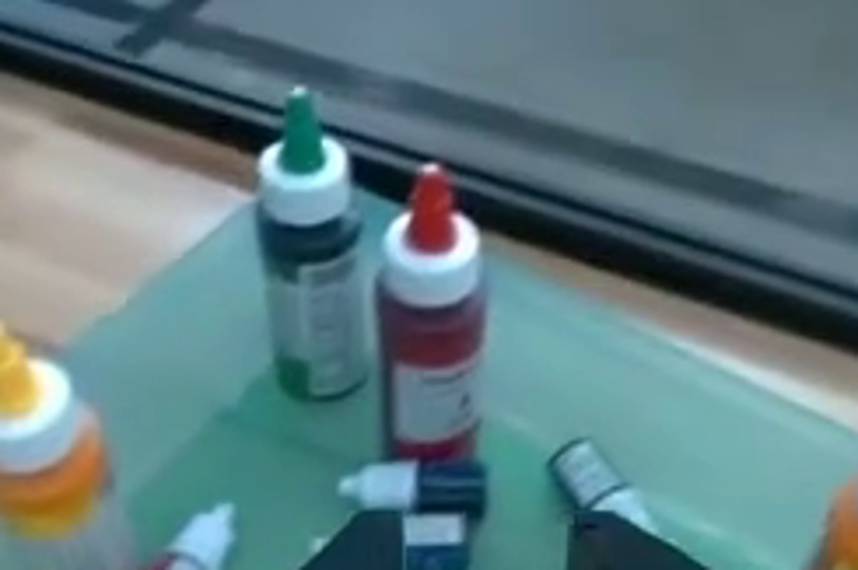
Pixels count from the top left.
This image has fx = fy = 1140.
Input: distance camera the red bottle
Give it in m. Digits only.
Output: 0.323
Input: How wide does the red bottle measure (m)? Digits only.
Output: 0.031
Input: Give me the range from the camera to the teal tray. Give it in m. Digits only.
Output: 0.395
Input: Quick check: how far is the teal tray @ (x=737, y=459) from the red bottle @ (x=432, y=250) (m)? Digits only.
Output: 0.145
